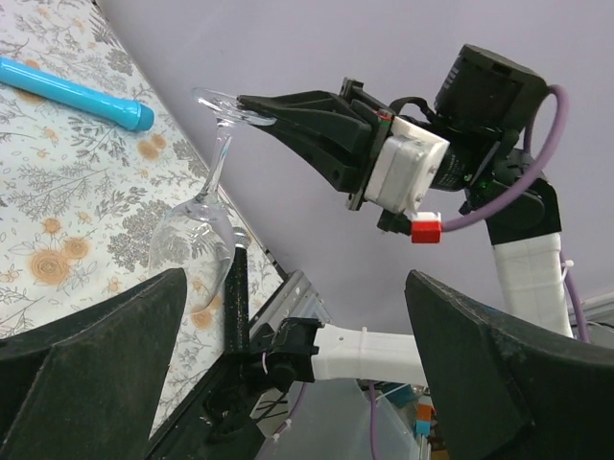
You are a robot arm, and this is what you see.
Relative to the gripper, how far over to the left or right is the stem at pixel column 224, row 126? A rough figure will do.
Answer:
That's 6cm left.
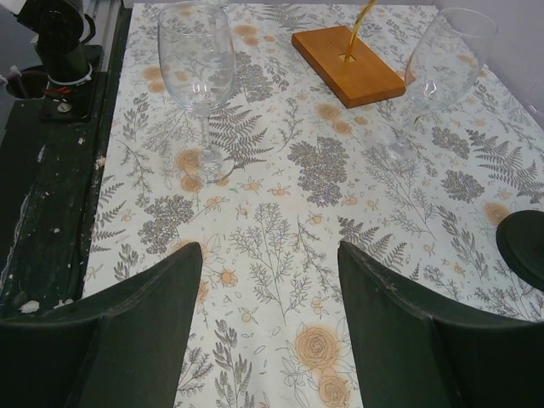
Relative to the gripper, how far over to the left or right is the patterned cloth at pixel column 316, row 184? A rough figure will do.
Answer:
That's 6cm right.
